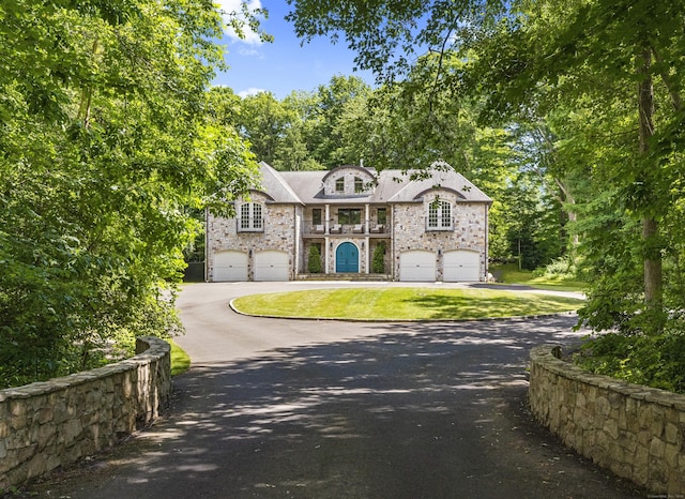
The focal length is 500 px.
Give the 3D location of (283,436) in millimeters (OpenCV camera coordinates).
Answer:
(-795, 2500, 6699)

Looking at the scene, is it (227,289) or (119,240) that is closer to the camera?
(119,240)

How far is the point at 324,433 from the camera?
6812 millimetres

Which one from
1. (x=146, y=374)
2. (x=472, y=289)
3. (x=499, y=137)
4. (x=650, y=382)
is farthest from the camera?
(x=499, y=137)

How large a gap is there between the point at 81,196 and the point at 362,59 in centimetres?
549

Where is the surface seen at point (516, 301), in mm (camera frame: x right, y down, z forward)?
(8401, 2507, 24172)

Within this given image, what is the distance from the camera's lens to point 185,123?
1075 centimetres

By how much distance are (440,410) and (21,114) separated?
26.8 feet

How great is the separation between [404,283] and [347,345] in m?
19.2

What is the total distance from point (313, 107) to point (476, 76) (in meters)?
60.7

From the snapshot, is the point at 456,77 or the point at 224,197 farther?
the point at 224,197

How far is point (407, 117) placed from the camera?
9828 mm

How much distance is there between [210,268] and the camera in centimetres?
3938

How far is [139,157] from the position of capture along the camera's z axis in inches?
372

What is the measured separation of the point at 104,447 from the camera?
6258 millimetres

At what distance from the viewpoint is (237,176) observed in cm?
1214

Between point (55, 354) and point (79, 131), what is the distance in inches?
132

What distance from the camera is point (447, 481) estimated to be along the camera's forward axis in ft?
16.9

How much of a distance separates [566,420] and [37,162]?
837 centimetres

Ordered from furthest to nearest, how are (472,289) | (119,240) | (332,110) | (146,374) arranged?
(332,110) → (472,289) → (119,240) → (146,374)

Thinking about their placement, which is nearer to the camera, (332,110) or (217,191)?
(217,191)

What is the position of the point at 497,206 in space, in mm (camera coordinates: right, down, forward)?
(14256, -3996, 46125)

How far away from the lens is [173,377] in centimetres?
1098
